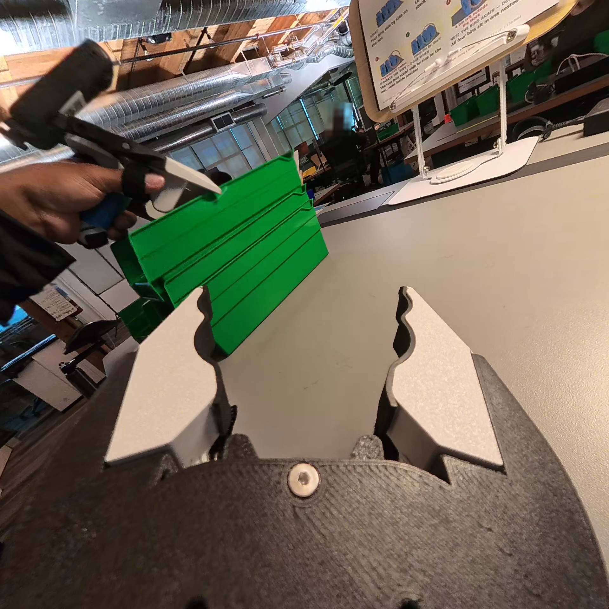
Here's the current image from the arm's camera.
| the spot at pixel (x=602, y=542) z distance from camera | 0.1 m. |
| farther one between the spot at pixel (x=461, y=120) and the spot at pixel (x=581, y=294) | The spot at pixel (x=461, y=120). |
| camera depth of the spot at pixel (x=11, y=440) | 3.1 m. |
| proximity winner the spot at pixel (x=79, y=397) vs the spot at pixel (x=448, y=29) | The spot at pixel (x=448, y=29). |
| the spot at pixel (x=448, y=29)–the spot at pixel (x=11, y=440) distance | 5.0 m. |
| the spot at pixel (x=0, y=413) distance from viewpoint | 3.4 m. |
